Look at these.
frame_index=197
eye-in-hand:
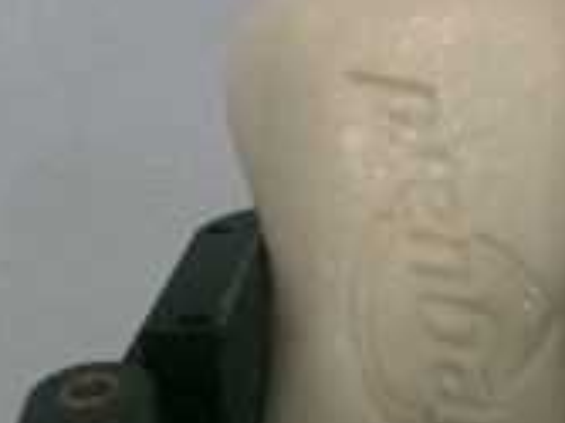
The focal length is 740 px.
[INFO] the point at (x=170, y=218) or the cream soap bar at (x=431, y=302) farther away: the point at (x=170, y=218)
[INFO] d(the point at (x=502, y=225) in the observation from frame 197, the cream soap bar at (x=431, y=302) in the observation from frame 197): 0.4 inches
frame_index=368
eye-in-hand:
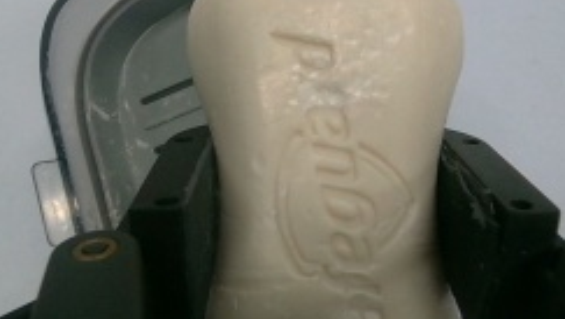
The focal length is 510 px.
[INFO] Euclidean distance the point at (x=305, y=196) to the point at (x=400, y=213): 0.6 inches
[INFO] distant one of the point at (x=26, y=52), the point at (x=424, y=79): the point at (x=26, y=52)
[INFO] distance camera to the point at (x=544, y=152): 7.1 inches
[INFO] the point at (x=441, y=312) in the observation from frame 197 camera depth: 2.9 inches
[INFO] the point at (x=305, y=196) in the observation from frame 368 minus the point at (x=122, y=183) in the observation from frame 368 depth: -2.8 inches
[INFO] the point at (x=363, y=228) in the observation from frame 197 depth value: 2.9 inches
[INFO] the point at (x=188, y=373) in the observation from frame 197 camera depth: 2.9 inches
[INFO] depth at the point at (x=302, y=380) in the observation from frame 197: 3.0 inches
